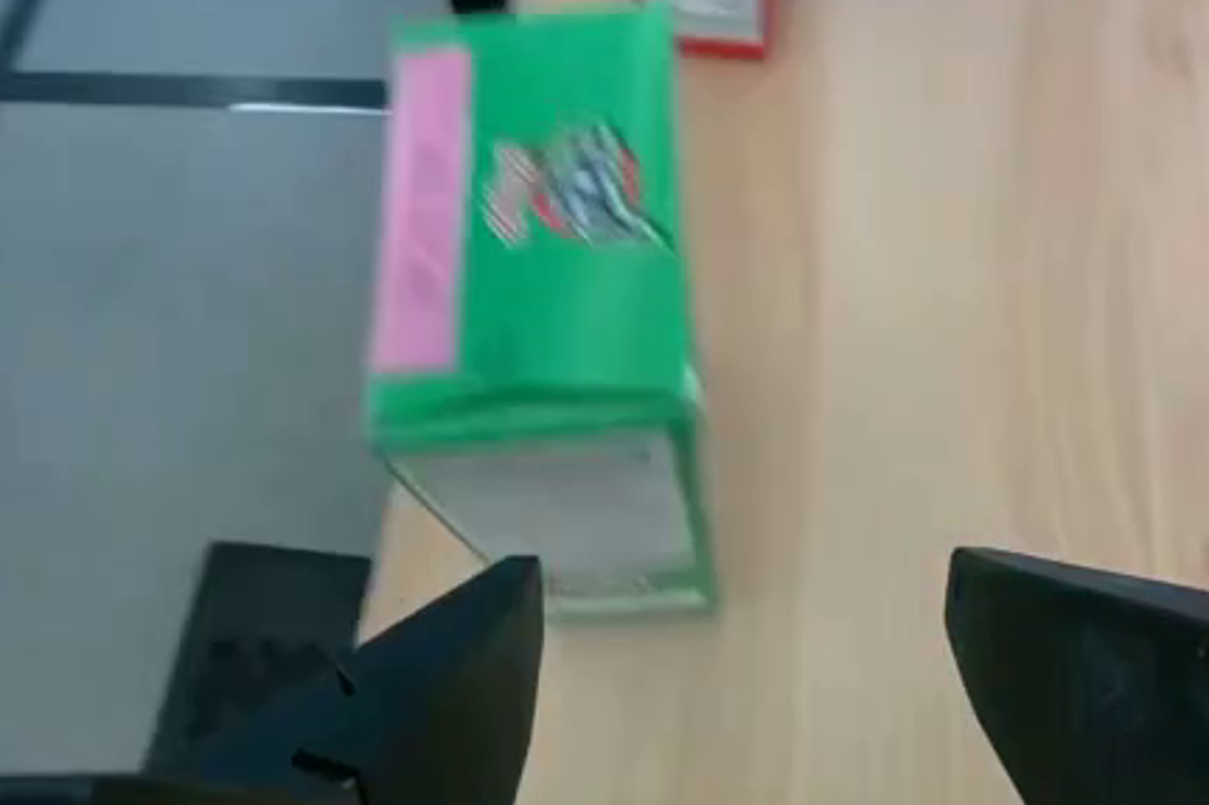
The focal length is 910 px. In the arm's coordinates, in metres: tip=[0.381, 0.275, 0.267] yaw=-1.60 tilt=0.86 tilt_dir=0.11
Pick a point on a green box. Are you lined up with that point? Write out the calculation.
Green box: at (534, 293)
Spot straight below the gripper: (783, 754)
Error right in the picture ≈ -0.023 m
Error up in the picture ≈ 0.034 m
Picture right, in the arm's axes = (cos(yaw), sin(yaw)) = (cos(-1.60), sin(-1.60)) = (-0.029, -1.000)
Picture up, in the arm's axes = (-sin(yaw), cos(yaw)) = (1.000, -0.029)
Move = error right * picture right + error up * picture up = -0.023 * (-0.029, -1.000) + 0.034 * (1.000, -0.029) = (0.035, 0.022) m
Goal = tip + move = (0.381, 0.275) + (0.035, 0.022) = (0.416, 0.297) m
Distance to move = sqrt(0.035^2 + 0.022^2) = 0.041 m
Lined up (within 0.02 m)? 0.041 >= 0.02, so no
